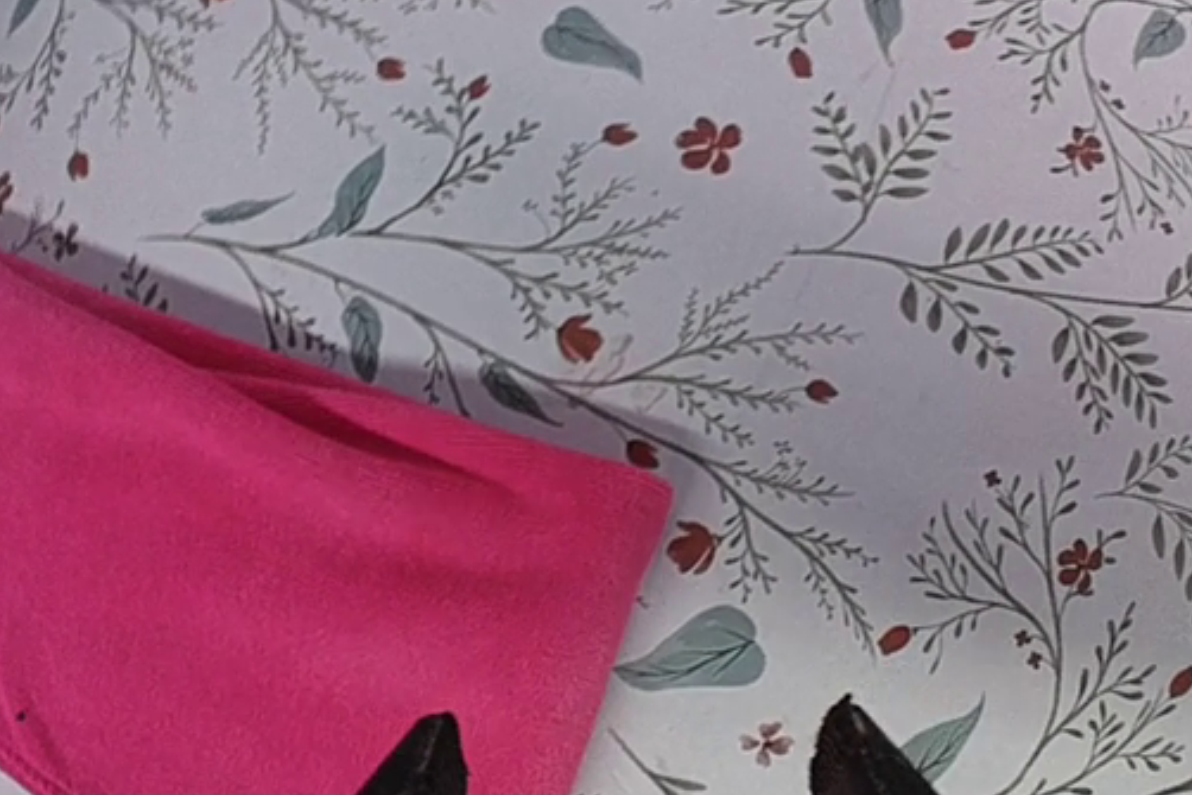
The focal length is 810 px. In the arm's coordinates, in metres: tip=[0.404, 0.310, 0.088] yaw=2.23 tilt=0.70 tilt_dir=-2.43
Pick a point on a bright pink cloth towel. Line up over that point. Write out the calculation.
Bright pink cloth towel: at (184, 565)
Spot straight below the gripper: (657, 659)
Gap right in the image ≈ -0.114 m
Gap up in the image ≈ 0.019 m
Image right, in the arm's axes = (cos(yaw), sin(yaw)) = (cos(2.23), sin(2.23)) = (-0.612, 0.790)
Image up, in the arm's axes = (-sin(yaw), cos(yaw)) = (-0.790, -0.612)
Move = gap right * image right + gap up * image up = -0.114 * (-0.612, 0.790) + 0.019 * (-0.790, -0.612) = (0.055, -0.102) m
Goal = tip + move = (0.404, 0.310) + (0.055, -0.102) = (0.459, 0.208) m
Length of the move = sqrt(0.055^2 + (-0.102)^2) = 0.116 m
Lined up before the move (within 0.02 m)? 0.116 >= 0.02, so no
